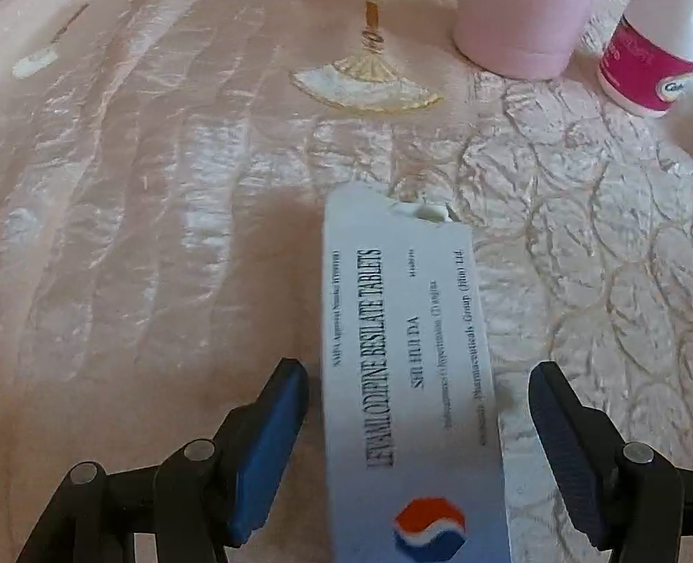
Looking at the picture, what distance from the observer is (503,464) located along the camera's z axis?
111 millimetres

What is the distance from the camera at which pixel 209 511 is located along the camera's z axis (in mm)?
67

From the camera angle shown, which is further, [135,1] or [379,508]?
[135,1]

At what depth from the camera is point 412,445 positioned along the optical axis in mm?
102

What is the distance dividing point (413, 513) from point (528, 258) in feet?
0.309

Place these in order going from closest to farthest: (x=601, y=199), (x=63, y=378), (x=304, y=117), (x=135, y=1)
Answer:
(x=63, y=378)
(x=601, y=199)
(x=304, y=117)
(x=135, y=1)

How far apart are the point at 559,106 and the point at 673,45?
0.226 ft

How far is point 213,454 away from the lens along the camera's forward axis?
0.259 feet

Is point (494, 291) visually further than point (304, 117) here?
No

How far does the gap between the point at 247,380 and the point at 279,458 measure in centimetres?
3.7

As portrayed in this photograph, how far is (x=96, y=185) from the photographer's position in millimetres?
163

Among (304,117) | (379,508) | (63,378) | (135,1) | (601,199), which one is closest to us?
(379,508)

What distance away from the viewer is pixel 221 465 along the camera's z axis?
77 millimetres

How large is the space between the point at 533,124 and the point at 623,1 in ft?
0.754

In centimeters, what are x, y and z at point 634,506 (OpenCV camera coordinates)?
(4.8, 4.0, 5.3)

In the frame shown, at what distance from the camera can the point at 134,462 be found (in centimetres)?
11.6

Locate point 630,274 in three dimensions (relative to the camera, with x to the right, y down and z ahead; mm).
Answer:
(107, -2, 135)

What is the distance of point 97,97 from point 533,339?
24.3 centimetres

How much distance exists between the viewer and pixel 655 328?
0.125 meters

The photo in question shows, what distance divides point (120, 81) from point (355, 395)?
21.1 cm

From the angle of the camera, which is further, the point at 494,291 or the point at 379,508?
the point at 494,291

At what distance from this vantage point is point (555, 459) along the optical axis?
0.086 m

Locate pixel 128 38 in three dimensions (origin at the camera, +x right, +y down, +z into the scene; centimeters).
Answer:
(-14.9, -15.2, 21.6)
